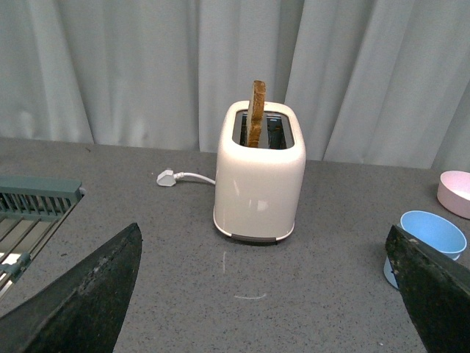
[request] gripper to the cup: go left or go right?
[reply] Right.
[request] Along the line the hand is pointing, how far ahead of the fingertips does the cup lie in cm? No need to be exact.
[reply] 25 centimeters.
